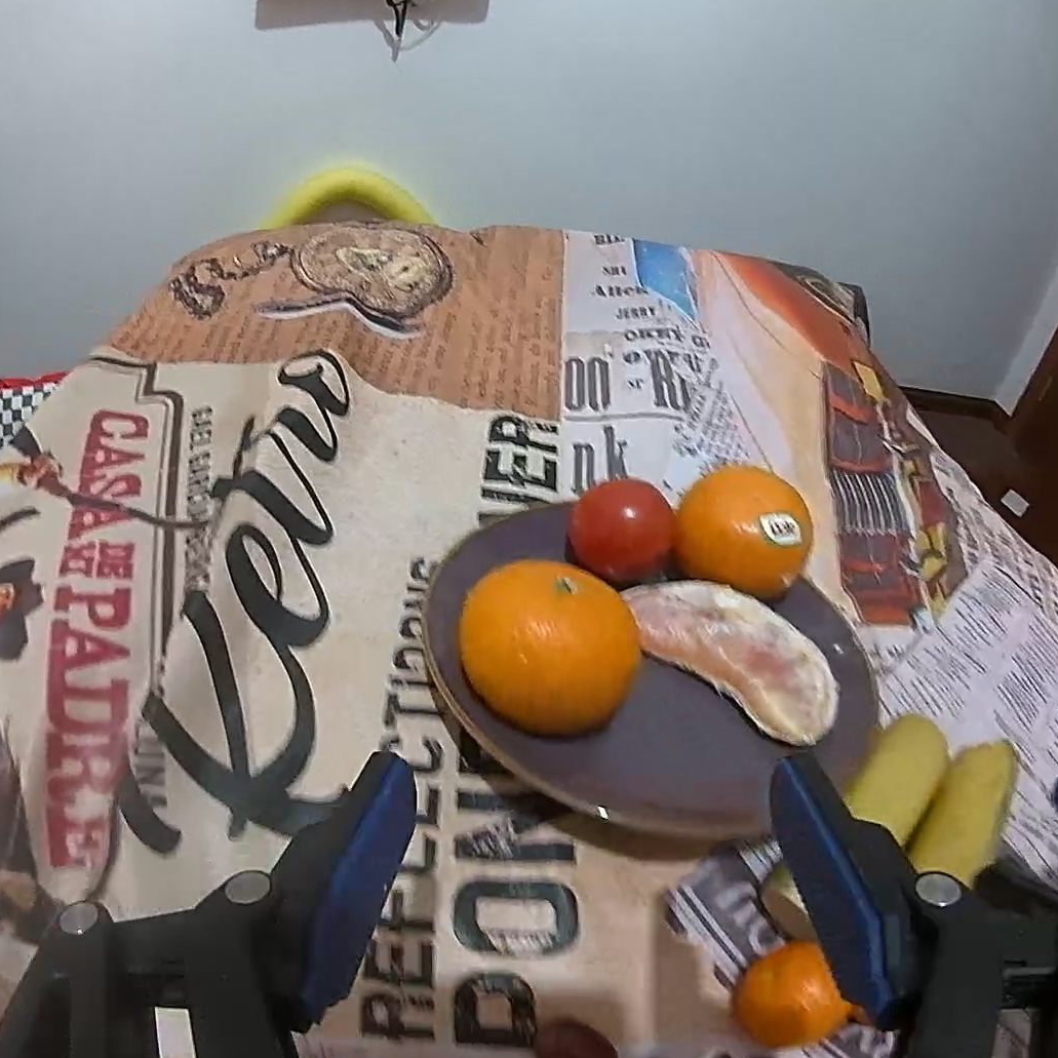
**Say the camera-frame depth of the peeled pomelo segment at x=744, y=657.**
Looks like 26 centimetres.

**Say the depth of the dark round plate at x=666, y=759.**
Looks like 23 centimetres.

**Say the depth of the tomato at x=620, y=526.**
Looks like 28 centimetres.

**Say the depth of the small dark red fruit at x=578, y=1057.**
Looks like 15 centimetres.

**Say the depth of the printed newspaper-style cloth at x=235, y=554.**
Looks like 23 centimetres.

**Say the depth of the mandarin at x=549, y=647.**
Looks like 20 centimetres.

